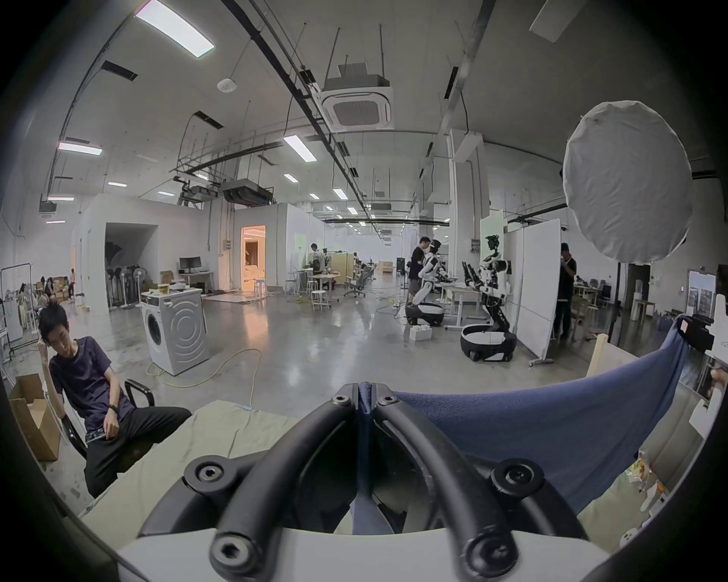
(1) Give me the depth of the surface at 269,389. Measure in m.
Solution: 1.767 meters.
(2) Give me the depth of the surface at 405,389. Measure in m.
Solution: 1.907 meters.
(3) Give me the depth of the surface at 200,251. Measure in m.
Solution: 5.891 meters.
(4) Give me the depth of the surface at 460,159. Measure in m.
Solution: 3.864 meters.
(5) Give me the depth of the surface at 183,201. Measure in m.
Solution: 5.058 meters.
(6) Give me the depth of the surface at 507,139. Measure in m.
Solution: 4.320 meters.
